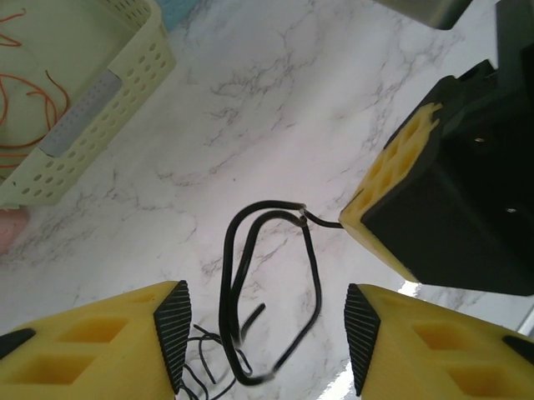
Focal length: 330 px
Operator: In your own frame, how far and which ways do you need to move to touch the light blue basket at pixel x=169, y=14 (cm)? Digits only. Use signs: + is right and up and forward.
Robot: (-10, +8, +29)
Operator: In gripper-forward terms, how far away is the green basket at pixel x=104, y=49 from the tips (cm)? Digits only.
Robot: 29
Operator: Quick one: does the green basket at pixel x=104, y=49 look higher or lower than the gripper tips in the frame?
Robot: higher
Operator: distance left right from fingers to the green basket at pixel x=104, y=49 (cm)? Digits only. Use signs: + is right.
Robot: -17
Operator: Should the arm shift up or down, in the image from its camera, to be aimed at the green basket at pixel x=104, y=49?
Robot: up
